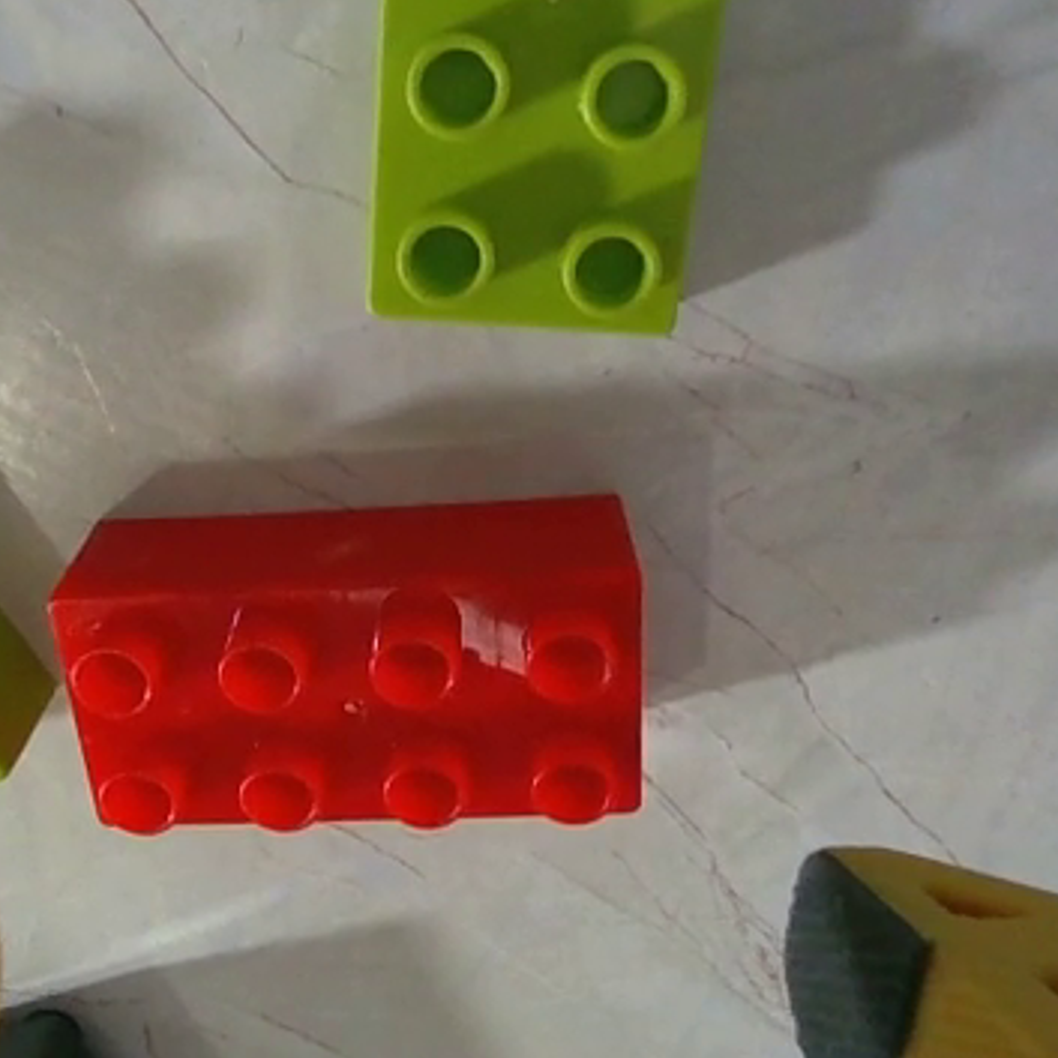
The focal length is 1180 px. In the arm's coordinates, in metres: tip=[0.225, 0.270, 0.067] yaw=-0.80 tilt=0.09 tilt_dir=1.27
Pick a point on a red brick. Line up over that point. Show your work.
Red brick: pixel (352, 660)
Going straight down, the gripper lands at: (406, 698)
Error right in the picture ~ -0.006 m
Error up in the picture ~ 0.003 m
Picture right, in the arm's axes = (cos(yaw), sin(yaw)) = (cos(-0.80), sin(-0.80)) = (0.697, -0.717)
Picture up, in the arm's axes = (-sin(yaw), cos(yaw)) = (0.717, 0.697)
Move = error right * picture right + error up * picture up = -0.006 * (0.697, -0.717) + 0.003 * (0.717, 0.697) = (-0.002, 0.006) m
Goal = tip + move = (0.225, 0.270) + (-0.002, 0.006) = (0.223, 0.276) m
Distance to move = sqrt((-0.002)**2 + 0.006**2) = 0.006 m
Lined up before the move (within 0.02 m)? 0.006 < 0.02, so yes
